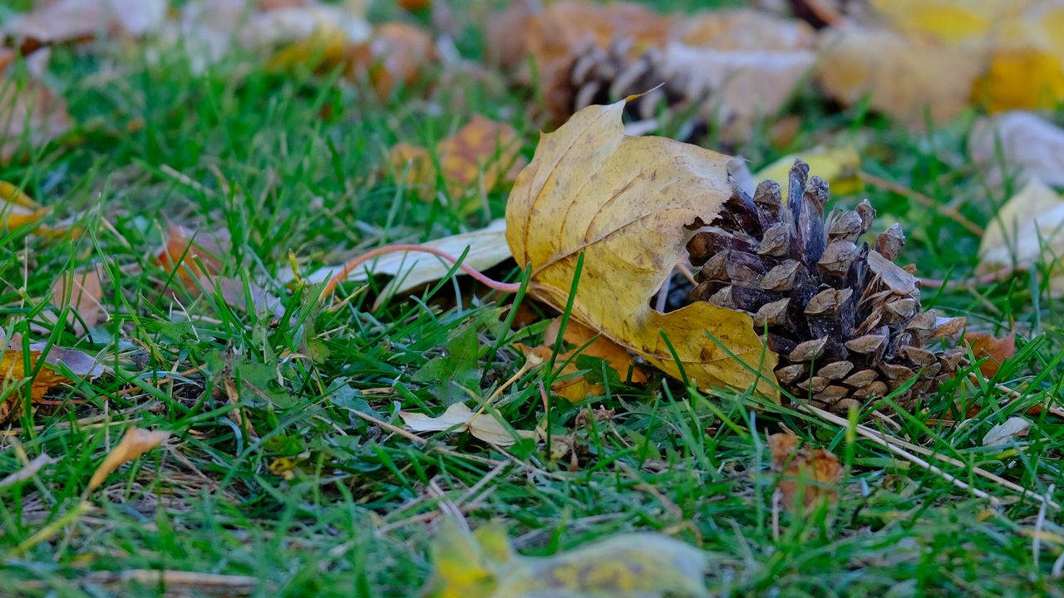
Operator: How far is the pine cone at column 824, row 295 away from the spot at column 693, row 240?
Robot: 3.9 cm.
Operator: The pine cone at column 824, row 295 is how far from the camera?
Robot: 40.7 cm.
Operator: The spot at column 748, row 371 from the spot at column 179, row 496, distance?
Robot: 15.2 cm.
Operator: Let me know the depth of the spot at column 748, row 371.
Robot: 41.5 cm.
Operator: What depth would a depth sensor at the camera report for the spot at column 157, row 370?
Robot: 42.3 cm.
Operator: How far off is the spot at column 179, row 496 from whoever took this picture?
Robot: 38.5 cm.
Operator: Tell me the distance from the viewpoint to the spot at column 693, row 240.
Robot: 42.1 cm.
